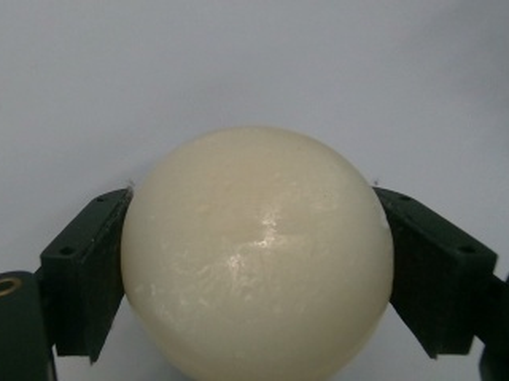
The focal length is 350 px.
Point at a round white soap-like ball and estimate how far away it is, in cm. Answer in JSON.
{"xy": [258, 246], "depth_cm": 7.0}
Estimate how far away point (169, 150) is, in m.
0.17
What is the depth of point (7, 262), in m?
0.14
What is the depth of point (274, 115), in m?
0.17
